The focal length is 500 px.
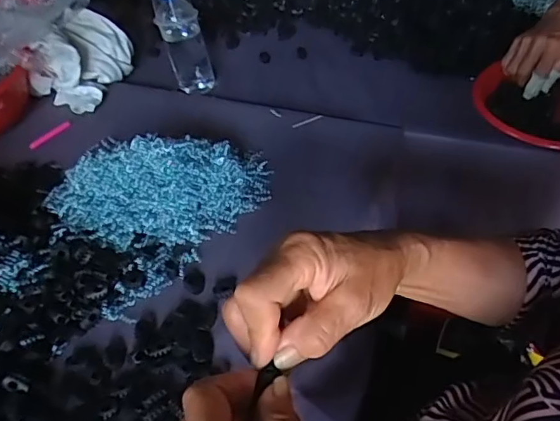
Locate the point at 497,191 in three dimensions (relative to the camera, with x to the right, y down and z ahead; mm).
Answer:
(300, -27, 668)

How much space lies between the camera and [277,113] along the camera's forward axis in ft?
2.40

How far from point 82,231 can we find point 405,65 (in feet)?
1.77

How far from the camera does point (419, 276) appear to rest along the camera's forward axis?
339 millimetres

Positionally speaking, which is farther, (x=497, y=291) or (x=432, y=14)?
(x=432, y=14)

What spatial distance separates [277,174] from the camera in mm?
644

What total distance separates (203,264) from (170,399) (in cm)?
15.0

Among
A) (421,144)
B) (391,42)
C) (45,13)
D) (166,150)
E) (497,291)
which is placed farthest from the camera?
(391,42)

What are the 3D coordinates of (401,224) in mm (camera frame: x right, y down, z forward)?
(178, 19, 721)

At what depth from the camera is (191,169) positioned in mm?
596

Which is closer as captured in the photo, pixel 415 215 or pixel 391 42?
pixel 415 215

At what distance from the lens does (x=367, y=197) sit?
709 millimetres

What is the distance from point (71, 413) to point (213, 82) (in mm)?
555

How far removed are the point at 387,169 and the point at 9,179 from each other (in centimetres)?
50.0

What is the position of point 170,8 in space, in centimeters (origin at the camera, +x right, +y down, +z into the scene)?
(-16.1, -29.8, 74.5)

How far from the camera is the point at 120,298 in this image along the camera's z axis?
53.2cm

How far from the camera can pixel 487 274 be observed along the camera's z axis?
14.48 inches

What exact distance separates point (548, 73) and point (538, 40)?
0.05 metres

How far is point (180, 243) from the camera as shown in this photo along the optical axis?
1.882 feet

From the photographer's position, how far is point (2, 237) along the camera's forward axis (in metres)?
0.54

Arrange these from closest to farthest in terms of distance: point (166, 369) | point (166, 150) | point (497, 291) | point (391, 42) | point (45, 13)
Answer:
point (497, 291)
point (166, 369)
point (166, 150)
point (45, 13)
point (391, 42)

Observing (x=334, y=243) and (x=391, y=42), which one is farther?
(x=391, y=42)

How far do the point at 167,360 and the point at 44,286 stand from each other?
145 millimetres
